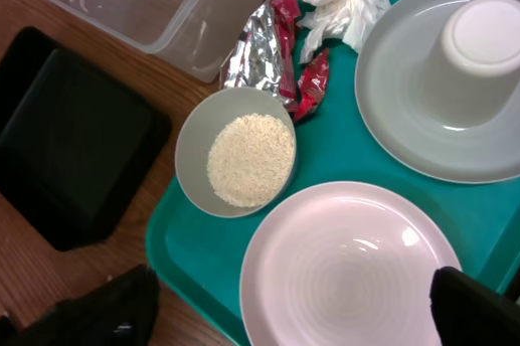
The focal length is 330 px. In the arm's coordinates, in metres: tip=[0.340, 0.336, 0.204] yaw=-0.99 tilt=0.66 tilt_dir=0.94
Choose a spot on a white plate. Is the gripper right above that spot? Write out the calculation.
White plate: pixel (349, 249)
Spot straight below the gripper: (355, 244)
Gap right in the picture ~ -0.006 m
Gap up in the picture ~ -0.005 m
Picture right, in the arm's axes = (cos(yaw), sin(yaw)) = (cos(-0.99), sin(-0.99)) = (0.549, -0.836)
Picture up, in the arm's axes = (-sin(yaw), cos(yaw)) = (0.836, 0.549)
Move = gap right * picture right + gap up * picture up = -0.006 * (0.549, -0.836) + (-0.005) * (0.836, 0.549) = (-0.007, 0.002) m
New position = tip + move = (0.340, 0.336) + (-0.007, 0.002) = (0.333, 0.338) m
Distance to move = sqrt((-0.007)**2 + 0.002**2) = 0.007 m
Lined up (within 0.02 m)? 0.007 < 0.02, so yes
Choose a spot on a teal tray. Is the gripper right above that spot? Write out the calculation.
Teal tray: pixel (490, 216)
Spot straight below the gripper: (355, 244)
Gap right in the picture ~ 0.110 m
Gap up in the picture ~ 0.024 m
Picture right, in the arm's axes = (cos(yaw), sin(yaw)) = (cos(-0.99), sin(-0.99)) = (0.549, -0.836)
Picture up, in the arm's axes = (-sin(yaw), cos(yaw)) = (0.836, 0.549)
Move = gap right * picture right + gap up * picture up = 0.110 * (0.549, -0.836) + 0.024 * (0.836, 0.549) = (0.080, -0.079) m
New position = tip + move = (0.340, 0.336) + (0.080, -0.079) = (0.420, 0.257) m
Distance to move = sqrt(0.080**2 + (-0.079)**2) = 0.112 m
Lined up (within 0.02 m)? 0.112 >= 0.02, so no
